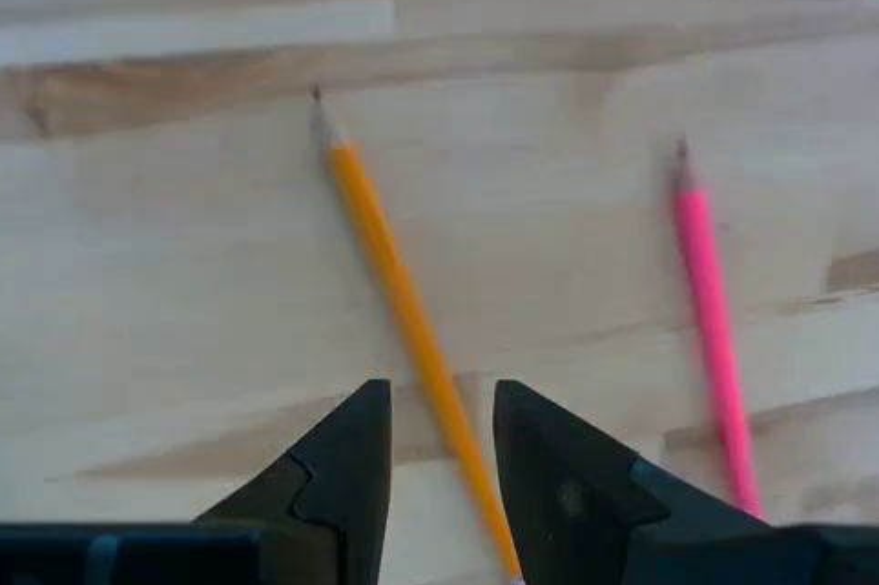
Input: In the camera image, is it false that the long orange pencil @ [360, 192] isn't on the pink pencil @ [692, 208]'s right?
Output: no
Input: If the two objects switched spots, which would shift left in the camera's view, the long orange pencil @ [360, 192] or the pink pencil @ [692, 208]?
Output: the pink pencil
